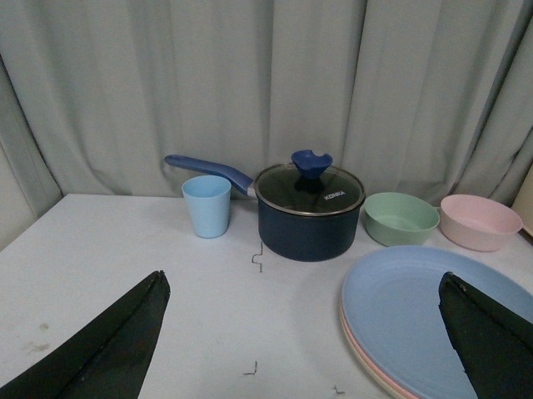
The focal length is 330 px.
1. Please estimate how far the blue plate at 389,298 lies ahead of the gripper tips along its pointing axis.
22.8cm.
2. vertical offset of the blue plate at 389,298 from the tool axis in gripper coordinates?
24.6cm down.
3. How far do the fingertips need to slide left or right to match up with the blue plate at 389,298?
14.8cm to the right.
